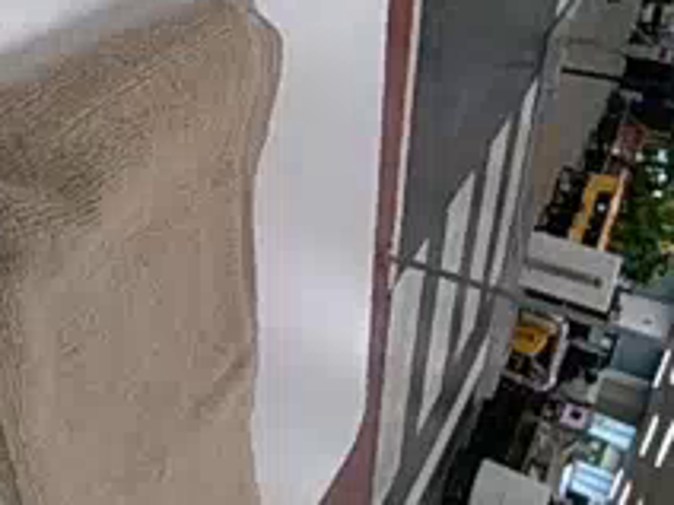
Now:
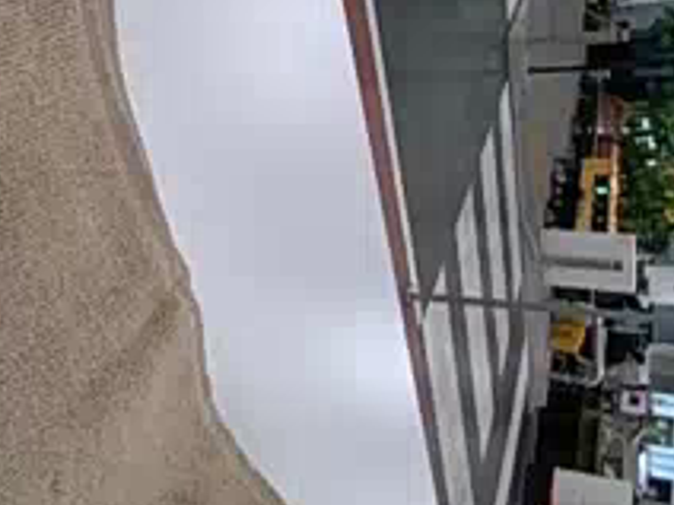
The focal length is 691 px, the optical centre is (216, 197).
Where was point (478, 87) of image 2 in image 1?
[508, 76]
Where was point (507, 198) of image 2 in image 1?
[507, 190]
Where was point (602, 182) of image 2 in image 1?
[604, 200]
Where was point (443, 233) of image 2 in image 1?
[436, 206]
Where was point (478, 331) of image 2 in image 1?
[446, 308]
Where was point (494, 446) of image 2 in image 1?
[432, 422]
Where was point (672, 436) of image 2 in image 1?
[601, 457]
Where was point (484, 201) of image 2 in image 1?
[485, 187]
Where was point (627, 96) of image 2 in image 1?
[651, 124]
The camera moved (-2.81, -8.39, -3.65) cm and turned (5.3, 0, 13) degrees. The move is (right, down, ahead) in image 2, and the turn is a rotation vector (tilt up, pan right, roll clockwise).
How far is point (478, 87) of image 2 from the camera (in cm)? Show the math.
Same point in image 1: (508, 76)
Lens distortion: small
With the camera's turn undone = (508, 76) rotated by (-5.3, 0, -13) degrees = (476, 79)
Shift in y = 79 - 87 = -8 px, too small to triangulate
Depth ~ 509.8 cm
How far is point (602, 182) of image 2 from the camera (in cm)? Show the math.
Same point in image 1: (604, 200)
Lens distortion: small
With the camera's turn undone = (604, 200) rotated by (-5.3, 0, -13) degrees = (601, 176)
Shift in y = 176 - 182 = -6 px, too small to triangulate
Depth ~ 825.9 cm
